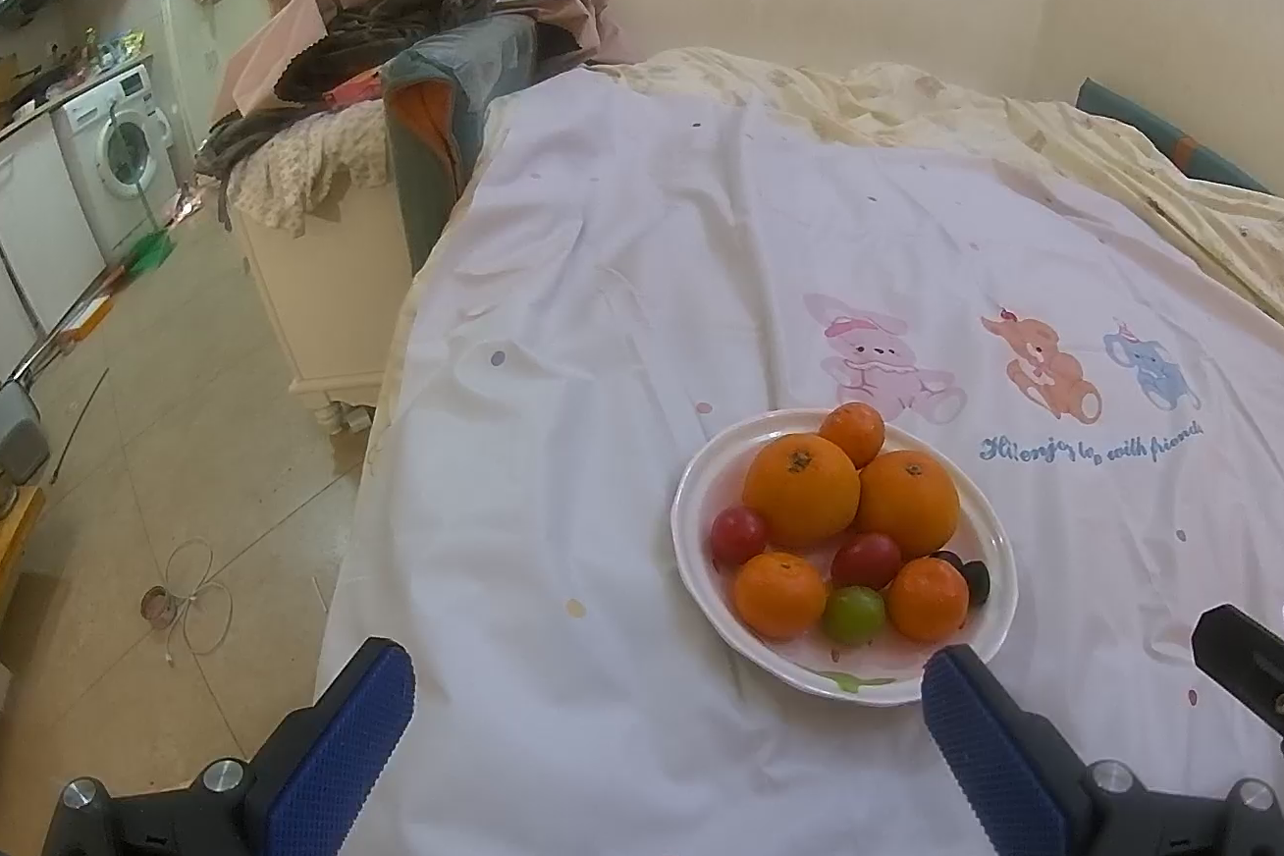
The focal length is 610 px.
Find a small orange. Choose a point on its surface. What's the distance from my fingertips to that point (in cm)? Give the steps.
Where the fingertips would meet: at (665, 632), depth ≈ 13.1 cm
Small orange: at (779, 595), depth ≈ 27.7 cm
Forward = object depth − fingertip depth = 27.7 − 13.1 = 14.6 cm
Right of the fingertips ≈ 5.3 cm
Down from the fingertips ≈ 2.2 cm
Distance = √(forward² + right² + down²) = √(14.6² + 5.3² + 2.2²) = 15.7 cm
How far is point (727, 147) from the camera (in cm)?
64.2
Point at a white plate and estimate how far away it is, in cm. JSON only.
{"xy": [878, 674], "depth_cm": 27.5}
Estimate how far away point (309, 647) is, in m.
0.758
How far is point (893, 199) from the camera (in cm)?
64.7
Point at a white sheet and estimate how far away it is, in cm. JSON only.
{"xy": [615, 842], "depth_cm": 21.1}
